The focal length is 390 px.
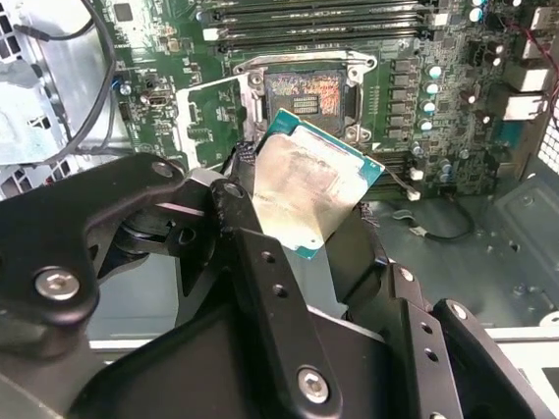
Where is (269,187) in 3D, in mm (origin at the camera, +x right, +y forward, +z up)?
(-4, 145, 8)

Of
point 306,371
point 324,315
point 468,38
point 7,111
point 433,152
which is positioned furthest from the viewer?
point 433,152

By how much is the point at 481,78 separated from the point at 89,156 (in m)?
0.319

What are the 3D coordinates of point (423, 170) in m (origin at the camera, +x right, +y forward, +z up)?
(0.121, 0.328, 0.033)

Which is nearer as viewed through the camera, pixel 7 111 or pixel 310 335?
pixel 310 335

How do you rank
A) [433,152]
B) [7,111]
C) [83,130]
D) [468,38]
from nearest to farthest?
[7,111], [83,130], [468,38], [433,152]

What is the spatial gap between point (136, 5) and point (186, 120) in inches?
3.26

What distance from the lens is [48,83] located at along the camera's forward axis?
0.985ft

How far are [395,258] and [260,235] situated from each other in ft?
0.721

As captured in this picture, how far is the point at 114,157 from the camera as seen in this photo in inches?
13.43

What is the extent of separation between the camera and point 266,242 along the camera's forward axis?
92mm

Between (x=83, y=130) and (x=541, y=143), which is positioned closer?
(x=83, y=130)

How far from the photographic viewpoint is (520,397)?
85 millimetres

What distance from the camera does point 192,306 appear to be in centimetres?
9.7

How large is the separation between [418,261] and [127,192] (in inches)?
9.64

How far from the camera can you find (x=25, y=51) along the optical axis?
28.2 cm

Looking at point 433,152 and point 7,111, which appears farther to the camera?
point 433,152

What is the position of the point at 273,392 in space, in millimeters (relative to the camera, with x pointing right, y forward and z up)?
(-1, 59, -28)

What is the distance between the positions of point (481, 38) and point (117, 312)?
0.307 metres

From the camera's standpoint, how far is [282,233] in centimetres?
15.6

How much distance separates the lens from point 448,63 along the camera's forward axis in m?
0.279

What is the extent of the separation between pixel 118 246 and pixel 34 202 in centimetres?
2.9

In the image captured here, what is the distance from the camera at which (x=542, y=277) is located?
9.31 inches
